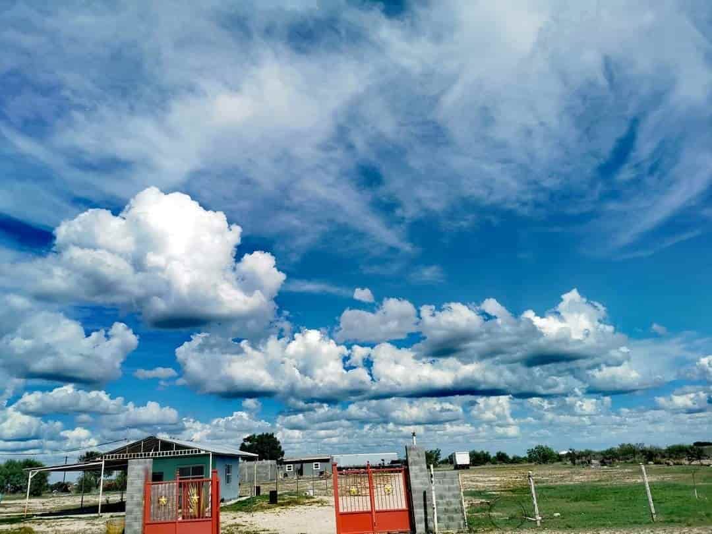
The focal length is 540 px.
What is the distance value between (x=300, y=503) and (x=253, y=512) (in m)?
5.62

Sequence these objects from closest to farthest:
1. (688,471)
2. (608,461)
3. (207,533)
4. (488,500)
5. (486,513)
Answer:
1. (207,533)
2. (486,513)
3. (488,500)
4. (688,471)
5. (608,461)

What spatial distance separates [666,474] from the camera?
42750mm

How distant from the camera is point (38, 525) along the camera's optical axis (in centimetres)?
2678

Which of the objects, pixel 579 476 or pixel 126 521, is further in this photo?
pixel 579 476

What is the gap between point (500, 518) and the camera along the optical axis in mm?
20203

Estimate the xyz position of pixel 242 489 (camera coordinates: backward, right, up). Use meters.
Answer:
(-54.88, -11.44, -22.51)

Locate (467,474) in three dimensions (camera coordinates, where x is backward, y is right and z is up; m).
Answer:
(-62.84, 12.87, -24.10)

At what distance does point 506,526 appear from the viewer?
17.9 metres

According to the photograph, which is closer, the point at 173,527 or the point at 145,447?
the point at 173,527

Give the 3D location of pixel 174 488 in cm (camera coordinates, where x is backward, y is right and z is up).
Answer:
(-1834, -614, -750)

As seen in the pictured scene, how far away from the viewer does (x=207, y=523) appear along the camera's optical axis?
658 inches

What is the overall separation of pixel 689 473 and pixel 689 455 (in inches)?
1237

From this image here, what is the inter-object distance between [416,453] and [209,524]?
22.2 feet

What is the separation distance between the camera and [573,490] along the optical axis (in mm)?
32062

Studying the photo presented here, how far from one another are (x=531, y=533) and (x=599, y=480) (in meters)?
29.0

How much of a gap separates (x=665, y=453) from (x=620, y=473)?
1319 inches

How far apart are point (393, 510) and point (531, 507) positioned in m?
9.35

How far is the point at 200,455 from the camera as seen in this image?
32781mm

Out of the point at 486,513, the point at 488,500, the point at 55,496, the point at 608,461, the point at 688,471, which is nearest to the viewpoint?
the point at 486,513

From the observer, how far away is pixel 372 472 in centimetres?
1614

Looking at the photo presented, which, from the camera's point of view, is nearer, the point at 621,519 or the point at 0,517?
the point at 621,519

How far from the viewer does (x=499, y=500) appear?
90.9 ft
